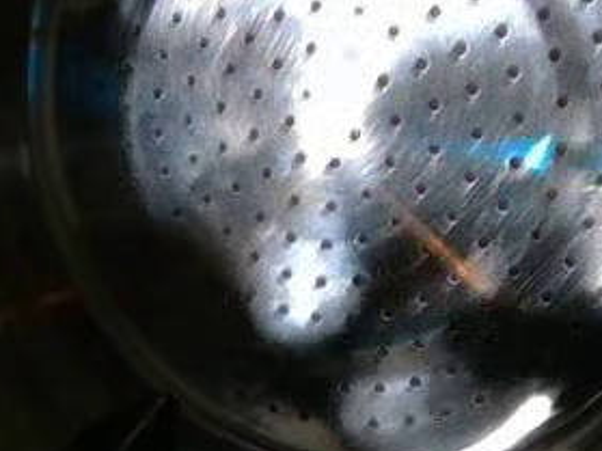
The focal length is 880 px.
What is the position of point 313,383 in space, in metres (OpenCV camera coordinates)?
(0.006, 0.072, 0.394)

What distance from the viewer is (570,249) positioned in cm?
34.1

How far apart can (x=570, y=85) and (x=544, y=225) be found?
0.056m

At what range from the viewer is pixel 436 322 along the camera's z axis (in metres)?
0.364

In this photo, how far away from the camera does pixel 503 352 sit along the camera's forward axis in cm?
34.2

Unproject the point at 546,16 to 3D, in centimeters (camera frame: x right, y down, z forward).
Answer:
(9.6, -8.2, 34.0)

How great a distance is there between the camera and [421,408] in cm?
35.0

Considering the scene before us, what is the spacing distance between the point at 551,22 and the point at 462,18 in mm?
35

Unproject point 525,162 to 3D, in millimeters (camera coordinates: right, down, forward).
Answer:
(91, -25, 350)

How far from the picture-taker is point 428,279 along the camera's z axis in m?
0.367

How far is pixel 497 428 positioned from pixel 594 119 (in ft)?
0.411

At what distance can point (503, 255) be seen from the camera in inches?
13.96

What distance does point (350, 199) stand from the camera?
1.242 ft

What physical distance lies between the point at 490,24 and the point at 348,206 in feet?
0.312

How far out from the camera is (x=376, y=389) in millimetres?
369

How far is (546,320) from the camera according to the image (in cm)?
34.3

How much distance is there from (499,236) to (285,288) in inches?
3.91

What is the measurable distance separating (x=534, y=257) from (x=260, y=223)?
0.123 meters
